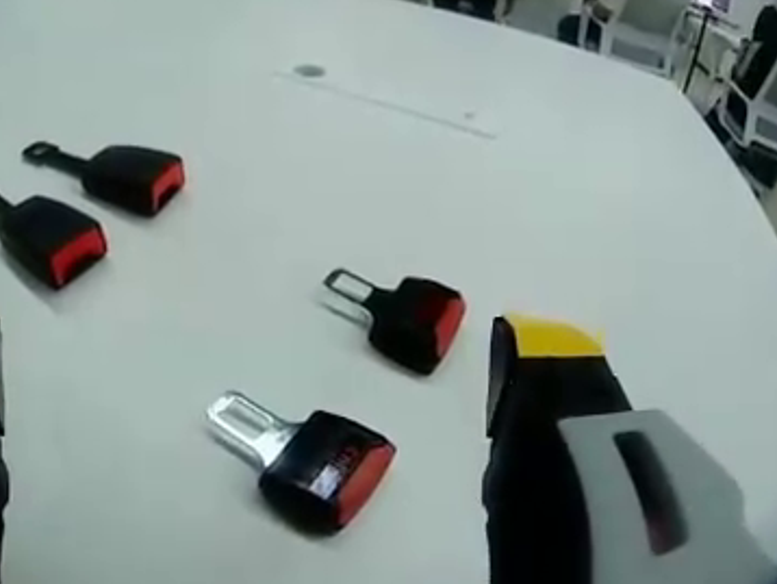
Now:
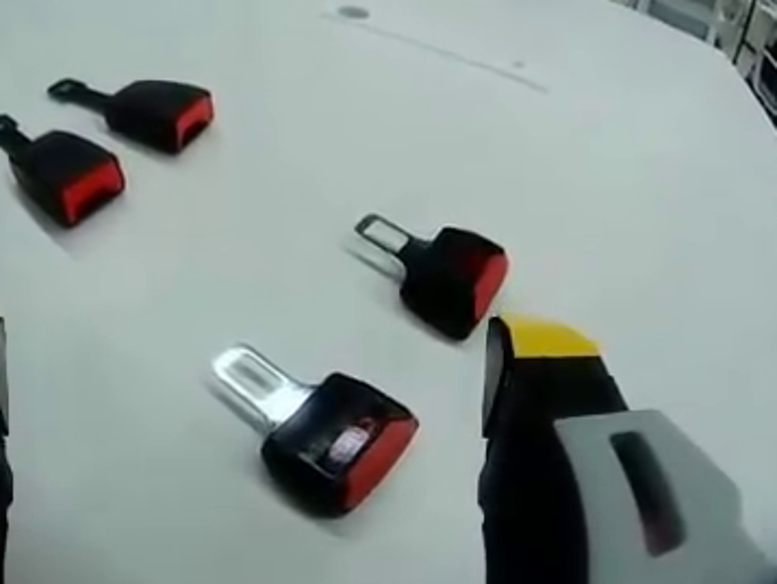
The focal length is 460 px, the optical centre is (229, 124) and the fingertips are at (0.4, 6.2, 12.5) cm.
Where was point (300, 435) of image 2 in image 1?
[292, 466]
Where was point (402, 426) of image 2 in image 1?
[381, 453]
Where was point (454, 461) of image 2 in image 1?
[431, 481]
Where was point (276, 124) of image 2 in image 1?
[243, 185]
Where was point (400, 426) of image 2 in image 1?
[379, 453]
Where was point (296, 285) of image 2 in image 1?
[273, 336]
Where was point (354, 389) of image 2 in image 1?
[336, 423]
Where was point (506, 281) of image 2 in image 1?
[464, 321]
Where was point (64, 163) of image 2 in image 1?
[49, 230]
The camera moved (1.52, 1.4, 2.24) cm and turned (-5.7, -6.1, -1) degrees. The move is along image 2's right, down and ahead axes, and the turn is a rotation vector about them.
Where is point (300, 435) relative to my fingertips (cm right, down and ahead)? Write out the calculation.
Match in image 1: (292, 466)
Lens distortion: large, but it has little effect on this depth
Without the rotation = (292, 466) rotated by (5.7, 6.1, 1) degrees = (332, 407)
Shift in x = 332 - 300 = 32 px
Pixels from centre = 332 - 229 = 103 px
Depth = (focal length · move right - pixels from centre · move ahead) / shift = (460 · 1.52 - 103 · 2.24) / 32 = (699.2 - 230.72) / 32 = 468.48 / 32 = 14.6 cm
Right of the camera ≈ 2.7 cm
Down from the camera ≈ 12.0 cm
From the fingertips = (right, down, depth) - fingertips = (2.7, 12.0, 14.6) - (0.4, 6.2, 12.5) = (2.3, 5.8, 2.1) cm
Is that point where the fingertips would close? no
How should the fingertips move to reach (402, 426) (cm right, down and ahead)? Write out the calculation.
Match in image 1: (381, 453)
Lens distortion: too large to triangulate
Depth by eye ≈ 13.6 cm
Right of the camera ≈ 6.5 cm
Down from the camera ≈ 11.3 cm
From the fingertips = (right, down, depth) - fingertips = (6.5, 11.3, 13.6) - (0.4, 6.2, 12.5) = (6.1, 5.1, 1.1) cm
Is that point where the fingertips would close? no
